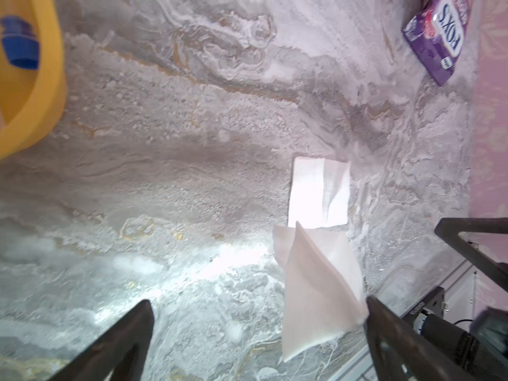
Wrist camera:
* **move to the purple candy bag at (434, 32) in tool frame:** Right: 24.4 centimetres / up: 13.4 centimetres / forward: 29.4 centimetres
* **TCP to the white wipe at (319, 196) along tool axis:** 15.3 centimetres
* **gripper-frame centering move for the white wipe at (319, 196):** Right: 7.0 centimetres / down: 3.2 centimetres
